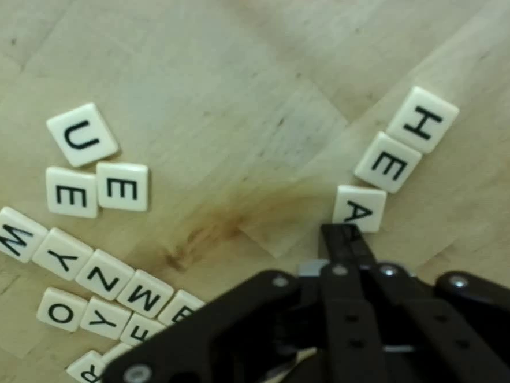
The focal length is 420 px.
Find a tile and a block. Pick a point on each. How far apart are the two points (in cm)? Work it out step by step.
Tile: pixel (425, 116), depth ≈ 15.1 cm
Block: pixel (79, 129), depth ≈ 15.0 cm
Offset in the image plane ≈ 12.3 cm
Depth offset = 15.1 - 15.0 = 0.1 cm
Straight-line distance = √(offset in the image plane² + depth offset²) = √(12.3² + 0.1²) = 12.3 cm
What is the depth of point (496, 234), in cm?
17.6
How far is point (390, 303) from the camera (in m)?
0.111
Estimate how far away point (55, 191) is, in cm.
16.1
